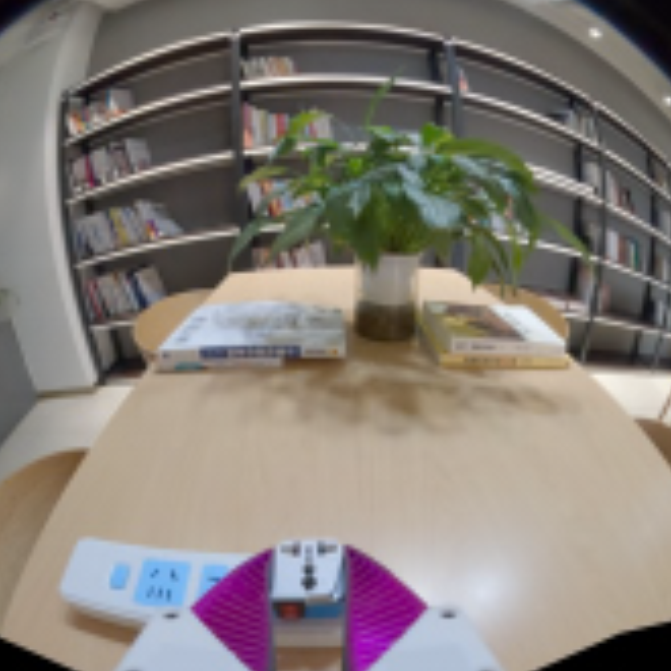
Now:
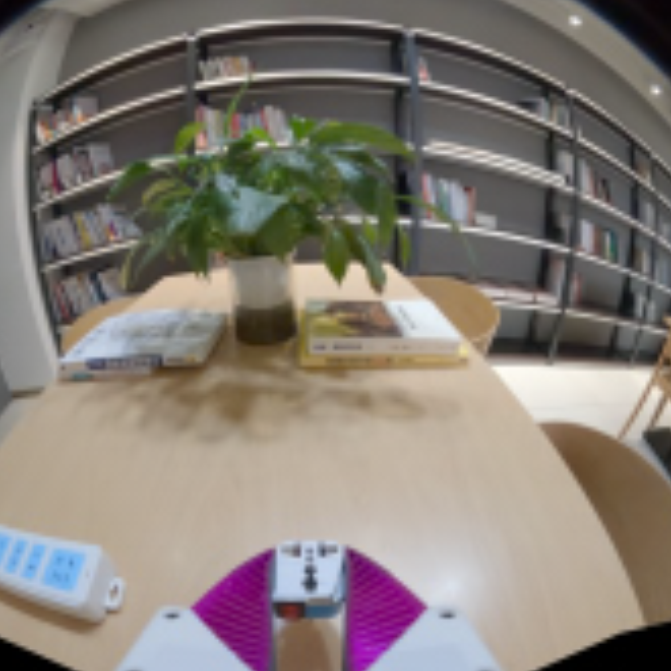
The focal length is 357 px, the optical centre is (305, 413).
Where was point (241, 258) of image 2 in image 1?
[378, 253]
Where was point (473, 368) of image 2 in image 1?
[572, 370]
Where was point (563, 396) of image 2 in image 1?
hidden
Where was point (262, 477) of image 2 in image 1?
[461, 467]
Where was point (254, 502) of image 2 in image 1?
[465, 490]
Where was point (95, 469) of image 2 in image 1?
[263, 467]
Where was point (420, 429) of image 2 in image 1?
[561, 421]
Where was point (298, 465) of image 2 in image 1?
[487, 454]
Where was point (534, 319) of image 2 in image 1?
hidden
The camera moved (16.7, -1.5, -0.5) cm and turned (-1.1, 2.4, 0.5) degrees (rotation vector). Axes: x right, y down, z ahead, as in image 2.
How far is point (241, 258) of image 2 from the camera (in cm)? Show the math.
Same point in image 1: (378, 253)
Lens distortion: too large to triangulate
Depth ~ 45.0 cm
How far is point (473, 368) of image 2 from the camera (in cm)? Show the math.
Same point in image 1: (572, 370)
Lens distortion: too large to triangulate
Depth ~ 45.2 cm
